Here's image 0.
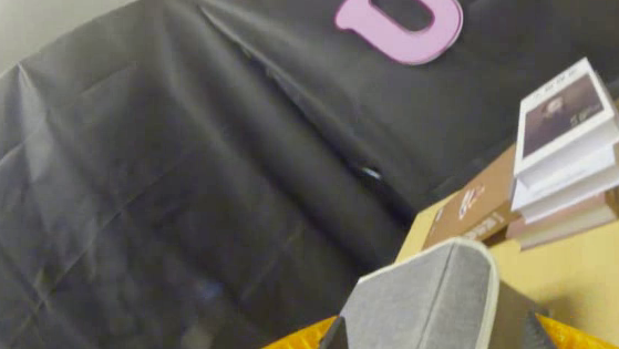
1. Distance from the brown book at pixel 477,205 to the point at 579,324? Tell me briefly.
Around 0.315 m.
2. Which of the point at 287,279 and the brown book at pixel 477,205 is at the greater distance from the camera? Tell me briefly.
The point at 287,279 is further away.
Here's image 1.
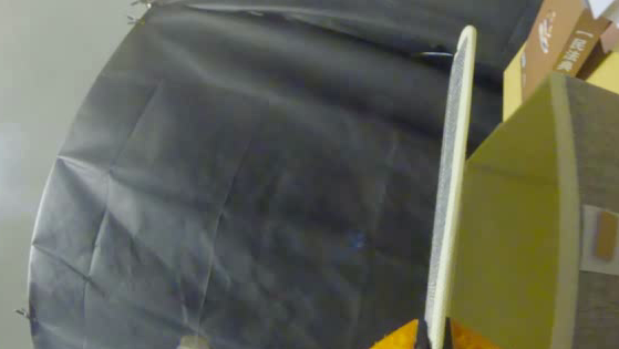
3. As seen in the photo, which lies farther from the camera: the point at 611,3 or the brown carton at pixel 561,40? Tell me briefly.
Farther: the brown carton at pixel 561,40
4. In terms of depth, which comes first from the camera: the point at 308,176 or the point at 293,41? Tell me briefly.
That would be the point at 308,176.
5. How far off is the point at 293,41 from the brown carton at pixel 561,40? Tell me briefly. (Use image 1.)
Straight line: 0.842 m.
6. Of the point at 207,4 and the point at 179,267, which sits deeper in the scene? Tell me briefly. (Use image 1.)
That's the point at 207,4.
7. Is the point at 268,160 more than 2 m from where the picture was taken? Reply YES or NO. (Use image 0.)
NO
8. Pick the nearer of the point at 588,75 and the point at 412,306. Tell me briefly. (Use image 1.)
The point at 588,75.
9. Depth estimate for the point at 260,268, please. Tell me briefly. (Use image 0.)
It's roughly 0.930 m from the lens.
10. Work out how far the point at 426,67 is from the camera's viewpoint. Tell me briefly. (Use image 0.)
0.910 m or so.
